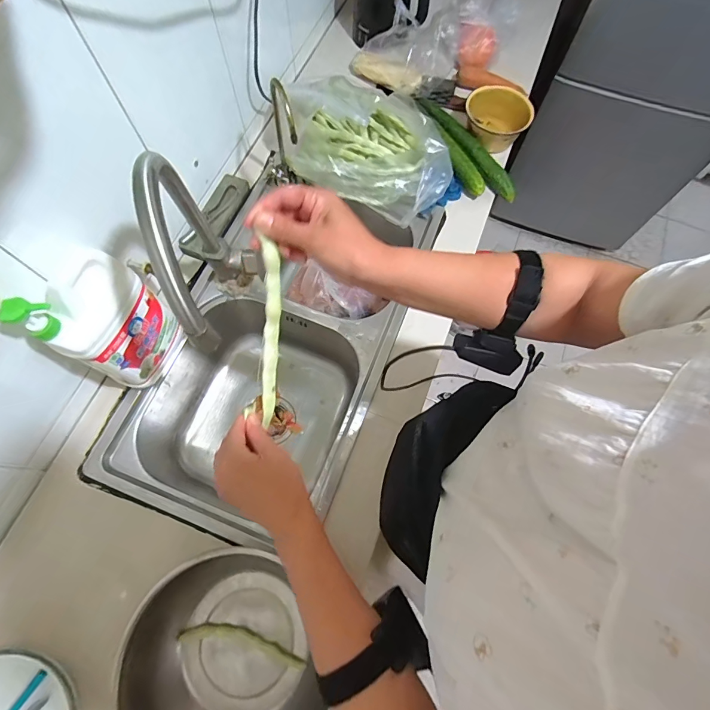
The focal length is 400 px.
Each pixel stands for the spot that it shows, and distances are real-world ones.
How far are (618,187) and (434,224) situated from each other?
1.090 m

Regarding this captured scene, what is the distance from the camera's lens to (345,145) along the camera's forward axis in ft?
2.788

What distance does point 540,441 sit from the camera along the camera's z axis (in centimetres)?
28.8

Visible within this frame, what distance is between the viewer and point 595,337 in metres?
0.392

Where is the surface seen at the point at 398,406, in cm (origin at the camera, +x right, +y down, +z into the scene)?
(7.8, 9.0, 70.3)

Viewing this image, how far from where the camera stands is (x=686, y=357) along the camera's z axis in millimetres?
235

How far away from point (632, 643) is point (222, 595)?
1.903 feet

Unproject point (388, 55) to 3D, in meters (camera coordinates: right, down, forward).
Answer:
(0.082, -0.727, 0.968)

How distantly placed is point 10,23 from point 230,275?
410 millimetres

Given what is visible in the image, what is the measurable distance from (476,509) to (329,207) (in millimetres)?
297

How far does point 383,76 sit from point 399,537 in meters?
1.019

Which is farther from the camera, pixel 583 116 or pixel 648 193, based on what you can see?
pixel 648 193

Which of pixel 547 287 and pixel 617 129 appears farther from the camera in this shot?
pixel 617 129

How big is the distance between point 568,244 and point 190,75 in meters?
1.678

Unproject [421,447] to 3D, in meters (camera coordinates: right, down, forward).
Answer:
(0.070, 0.099, 0.424)

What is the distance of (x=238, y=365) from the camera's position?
3.063 feet

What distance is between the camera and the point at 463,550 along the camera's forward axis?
304 millimetres

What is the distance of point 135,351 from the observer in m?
0.613

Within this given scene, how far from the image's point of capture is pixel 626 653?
185 mm

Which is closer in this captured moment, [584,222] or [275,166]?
[275,166]

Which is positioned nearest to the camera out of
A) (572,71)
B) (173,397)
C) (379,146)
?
(173,397)

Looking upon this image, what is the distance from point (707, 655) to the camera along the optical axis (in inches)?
6.45

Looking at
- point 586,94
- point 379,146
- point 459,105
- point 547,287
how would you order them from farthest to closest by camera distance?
point 586,94
point 459,105
point 379,146
point 547,287
